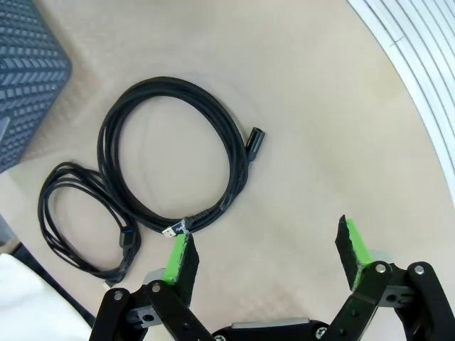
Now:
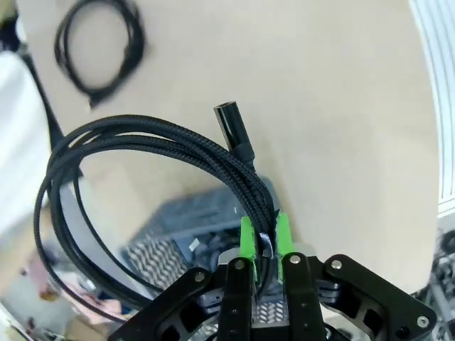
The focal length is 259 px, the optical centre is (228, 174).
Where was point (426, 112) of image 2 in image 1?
[442, 201]
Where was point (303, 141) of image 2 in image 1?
[323, 283]
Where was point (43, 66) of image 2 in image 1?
[41, 256]
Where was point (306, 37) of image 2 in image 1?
[300, 191]
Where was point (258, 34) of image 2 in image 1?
[246, 206]
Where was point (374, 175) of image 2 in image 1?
hidden
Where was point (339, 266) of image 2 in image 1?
on the gripper
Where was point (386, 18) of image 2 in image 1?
[385, 126]
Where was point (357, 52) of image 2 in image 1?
[361, 183]
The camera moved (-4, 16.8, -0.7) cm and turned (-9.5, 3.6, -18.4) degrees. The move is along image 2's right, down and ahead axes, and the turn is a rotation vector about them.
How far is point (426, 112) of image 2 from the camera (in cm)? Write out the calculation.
Same point in image 1: (442, 201)
Lens distortion: too large to triangulate
Depth ≈ 29.1 cm
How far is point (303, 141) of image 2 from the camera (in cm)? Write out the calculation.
Same point in image 1: (323, 283)
Lens distortion: too large to triangulate
Depth ≈ 34.6 cm
